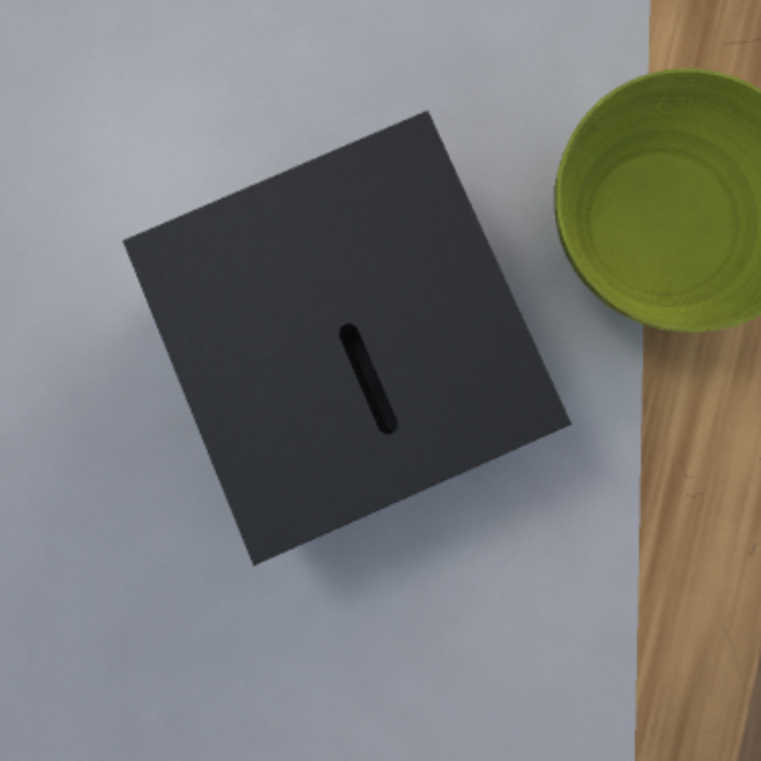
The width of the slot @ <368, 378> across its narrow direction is 6 millimeters.
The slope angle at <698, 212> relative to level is 0°.
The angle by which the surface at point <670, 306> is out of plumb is 40°.
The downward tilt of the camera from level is 86°.
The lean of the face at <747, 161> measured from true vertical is 36°.
